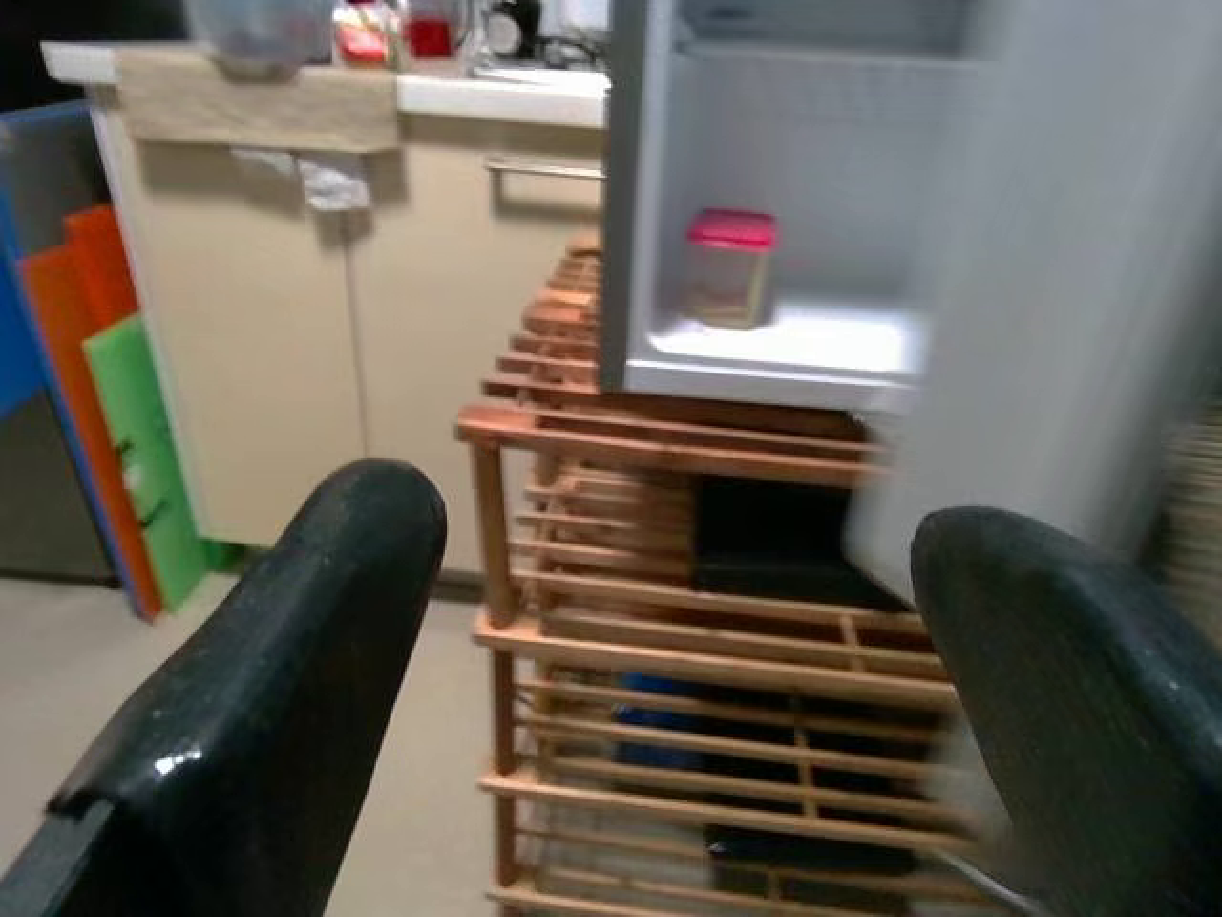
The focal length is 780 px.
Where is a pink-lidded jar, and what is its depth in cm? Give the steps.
Location: (730, 268)
Edges: (689, 264), (770, 272)
Size in the image = √((770 − 689)² + (272 − 264)²) = 81 px
Real size ≈ 6.0 cm
Depth = focal length × real size / size in the image = 780 × 6.0 / 81 = 57.8 cm
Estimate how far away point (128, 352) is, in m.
1.022
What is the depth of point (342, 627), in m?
0.071
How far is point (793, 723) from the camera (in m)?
0.767
